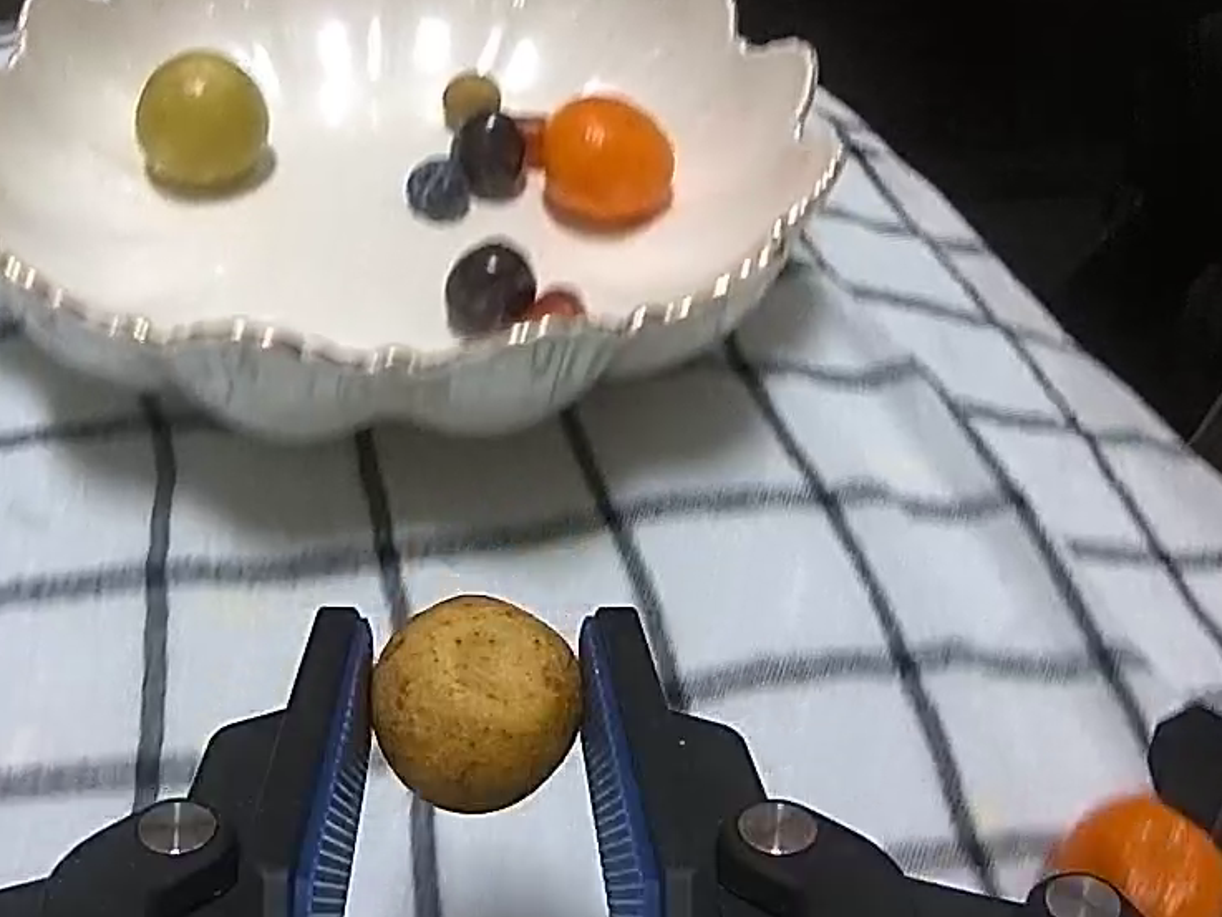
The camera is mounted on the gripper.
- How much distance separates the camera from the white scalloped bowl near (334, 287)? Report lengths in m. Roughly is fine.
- 0.32 m.
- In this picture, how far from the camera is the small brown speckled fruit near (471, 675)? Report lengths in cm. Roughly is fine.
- 11 cm.
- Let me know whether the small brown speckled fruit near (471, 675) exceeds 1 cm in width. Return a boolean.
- True
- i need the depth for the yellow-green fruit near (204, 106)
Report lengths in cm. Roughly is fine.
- 33 cm.
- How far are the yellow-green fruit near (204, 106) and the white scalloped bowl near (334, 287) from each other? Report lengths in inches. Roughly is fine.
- 3 in.
